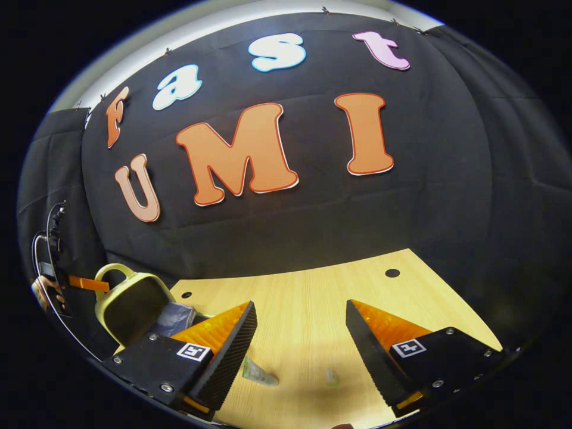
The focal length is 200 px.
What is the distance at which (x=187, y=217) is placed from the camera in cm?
63.8

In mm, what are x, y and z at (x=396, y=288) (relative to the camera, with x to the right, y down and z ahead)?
(337, 254, 476)

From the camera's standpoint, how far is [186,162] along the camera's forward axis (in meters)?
0.550

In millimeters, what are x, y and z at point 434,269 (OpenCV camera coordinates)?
(684, 284, 653)

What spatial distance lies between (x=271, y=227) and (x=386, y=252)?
460mm

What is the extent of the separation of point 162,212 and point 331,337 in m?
0.734

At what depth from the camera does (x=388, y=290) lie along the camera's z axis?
0.477 metres

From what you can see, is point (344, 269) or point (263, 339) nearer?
point (263, 339)

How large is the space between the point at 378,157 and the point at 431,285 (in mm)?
486

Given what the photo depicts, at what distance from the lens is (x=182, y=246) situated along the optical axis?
69.6 centimetres

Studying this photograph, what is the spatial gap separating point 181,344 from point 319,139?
0.566 meters

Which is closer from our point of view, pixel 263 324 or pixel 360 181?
pixel 263 324

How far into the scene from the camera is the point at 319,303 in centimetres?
50.5

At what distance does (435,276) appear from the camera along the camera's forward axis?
0.455 m

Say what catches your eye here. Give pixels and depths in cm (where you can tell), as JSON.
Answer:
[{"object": "tube", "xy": [258, 375]}, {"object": "suitcase", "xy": [130, 304]}, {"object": "tabletop", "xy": [391, 273], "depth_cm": 55.5}]

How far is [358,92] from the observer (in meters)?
0.432

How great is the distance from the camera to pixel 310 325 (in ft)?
1.385
